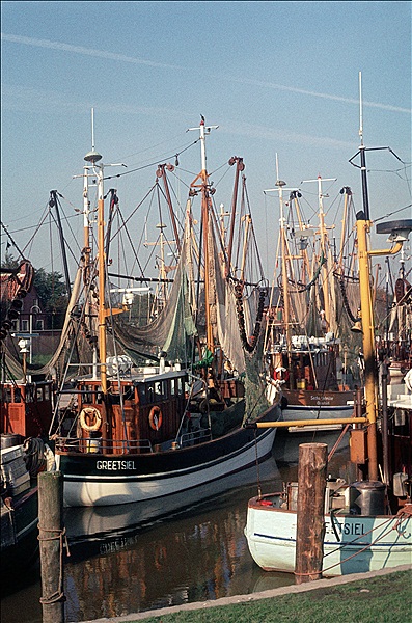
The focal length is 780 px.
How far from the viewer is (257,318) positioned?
2614 cm

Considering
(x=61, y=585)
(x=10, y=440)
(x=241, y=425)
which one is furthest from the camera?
(x=241, y=425)

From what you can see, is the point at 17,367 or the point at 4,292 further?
the point at 17,367

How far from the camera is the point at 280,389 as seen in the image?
30422mm

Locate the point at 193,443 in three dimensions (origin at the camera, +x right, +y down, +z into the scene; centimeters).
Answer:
(-36, 383, 2262)

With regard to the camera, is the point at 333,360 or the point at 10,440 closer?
the point at 10,440

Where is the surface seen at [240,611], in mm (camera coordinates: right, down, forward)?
(395, 3451, 9008)

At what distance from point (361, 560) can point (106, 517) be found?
7.99 meters

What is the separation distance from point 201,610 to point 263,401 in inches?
639

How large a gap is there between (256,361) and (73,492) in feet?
28.5

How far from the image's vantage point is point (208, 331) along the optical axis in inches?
1030

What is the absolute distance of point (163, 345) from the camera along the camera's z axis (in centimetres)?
2300

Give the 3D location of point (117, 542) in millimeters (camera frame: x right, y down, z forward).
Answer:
(-1893, 4954, 16766)

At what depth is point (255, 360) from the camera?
25.5 m

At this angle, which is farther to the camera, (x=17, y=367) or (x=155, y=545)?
(x=17, y=367)

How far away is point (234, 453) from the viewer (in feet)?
76.7

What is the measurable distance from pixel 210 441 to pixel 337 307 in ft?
55.3

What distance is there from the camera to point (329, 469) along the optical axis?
2375 cm

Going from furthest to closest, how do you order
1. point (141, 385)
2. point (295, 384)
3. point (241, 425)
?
1. point (295, 384)
2. point (241, 425)
3. point (141, 385)

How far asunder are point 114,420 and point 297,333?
18553 mm

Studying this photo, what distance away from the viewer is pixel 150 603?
13.0 m

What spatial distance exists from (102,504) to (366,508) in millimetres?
8597

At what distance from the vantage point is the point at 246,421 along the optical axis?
23469mm
